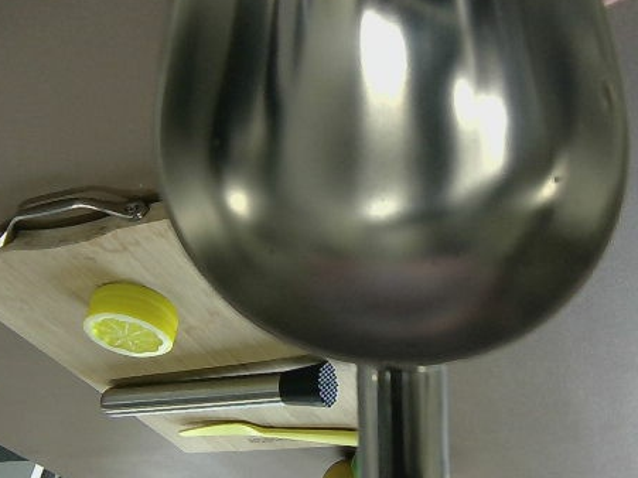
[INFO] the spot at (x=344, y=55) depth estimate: 10.9 cm
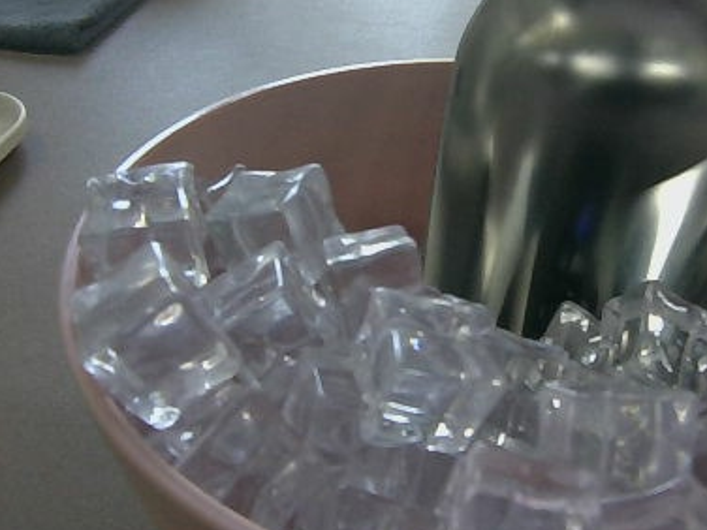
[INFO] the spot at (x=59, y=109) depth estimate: 45.3 cm
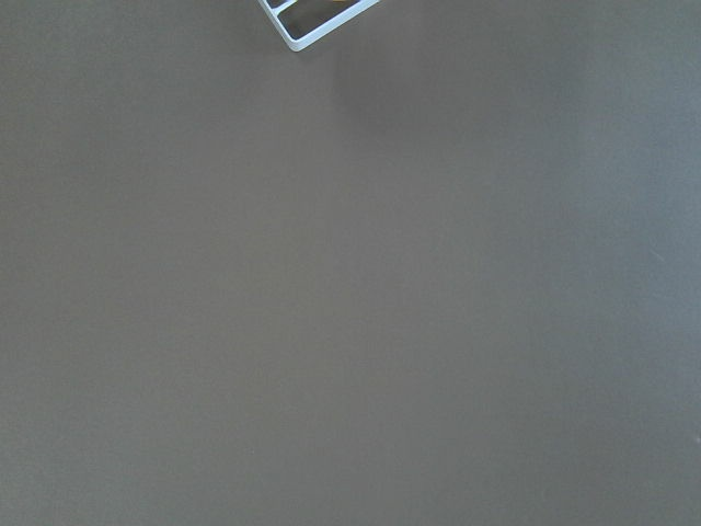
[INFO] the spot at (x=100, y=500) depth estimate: 32.8 cm
